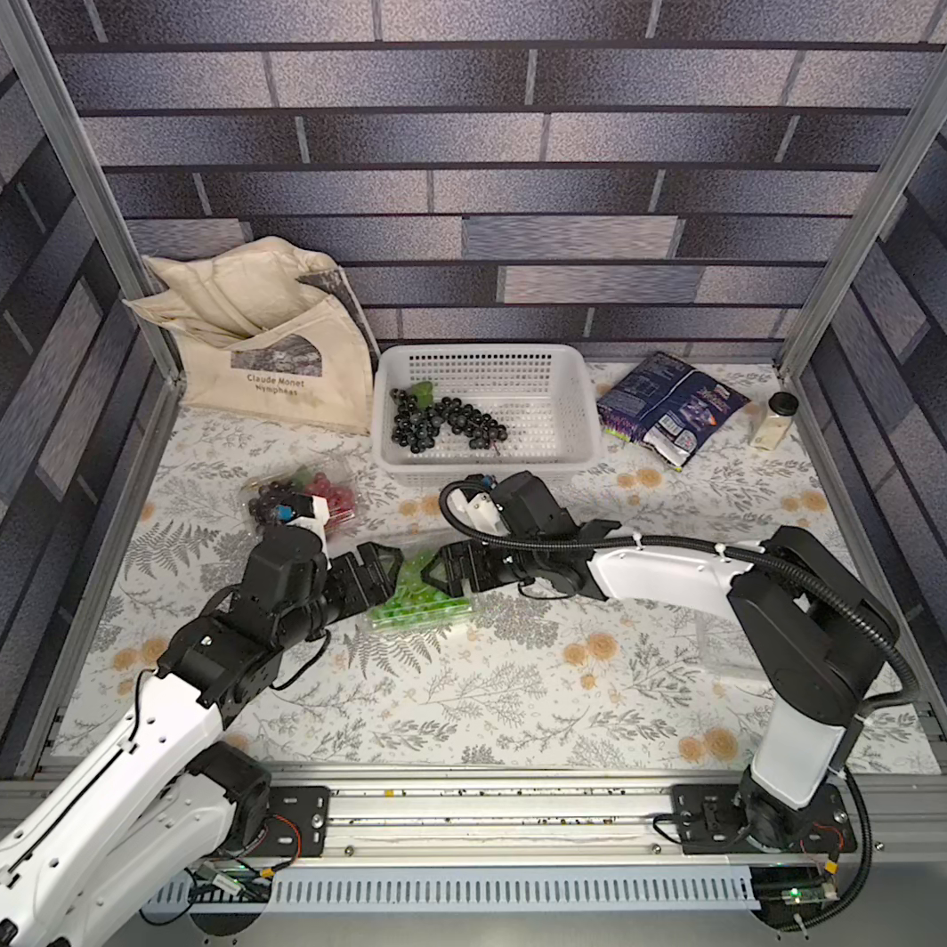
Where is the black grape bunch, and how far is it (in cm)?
(417, 415), 104.7 cm
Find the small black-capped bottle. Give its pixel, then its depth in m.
(781, 408), 1.043 m
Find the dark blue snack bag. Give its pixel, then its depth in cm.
(679, 411), 110.7 cm
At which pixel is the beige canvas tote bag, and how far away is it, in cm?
(296, 350), 108.3 cm
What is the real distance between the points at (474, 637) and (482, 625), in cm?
2.1
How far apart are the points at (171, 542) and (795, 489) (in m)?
1.002
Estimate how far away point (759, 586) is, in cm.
49.7
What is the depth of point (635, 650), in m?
0.890
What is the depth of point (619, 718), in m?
0.832
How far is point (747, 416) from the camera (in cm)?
114.5
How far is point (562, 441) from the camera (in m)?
1.115
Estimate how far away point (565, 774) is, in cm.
80.4
